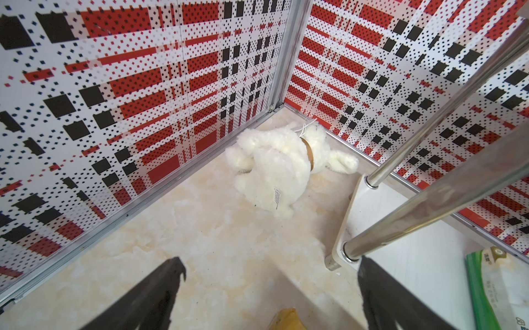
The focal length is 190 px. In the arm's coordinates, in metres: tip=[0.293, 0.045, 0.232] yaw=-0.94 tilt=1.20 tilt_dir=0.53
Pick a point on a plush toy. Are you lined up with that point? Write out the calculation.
Plush toy: pixel (275, 171)
Going straight down, the gripper lands at: (229, 310)
Offset right in the image ≈ 0.041 m
Offset up in the image ≈ 0.158 m
Image right, in the arm's axes = (cos(yaw), sin(yaw)) = (cos(-0.94), sin(-0.94)) = (0.590, -0.808)
Image up, in the arm's axes = (-sin(yaw), cos(yaw)) = (0.808, 0.590)
Move = offset right · image right + offset up · image up = 0.041 · (0.590, -0.808) + 0.158 · (0.808, 0.590) = (0.152, 0.060) m
New position = tip + move = (0.293, 0.045) + (0.152, 0.060) = (0.445, 0.105) m
Distance to move = √(0.152² + 0.060²) = 0.163 m
Lined up (within 0.02 m)? 0.163 ≥ 0.02, so no
